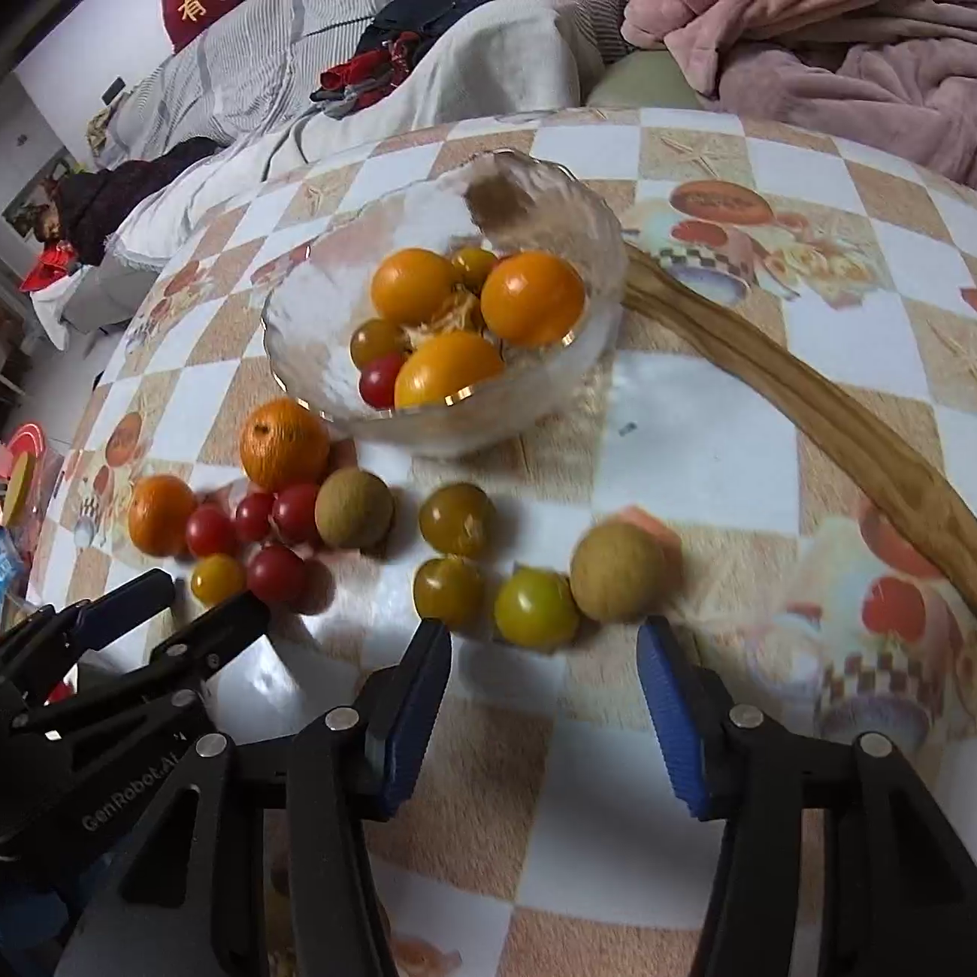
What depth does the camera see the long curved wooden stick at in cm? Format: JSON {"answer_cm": 11.8}
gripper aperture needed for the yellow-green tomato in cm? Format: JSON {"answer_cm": 2.4}
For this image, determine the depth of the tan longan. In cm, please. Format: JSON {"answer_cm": 11.3}
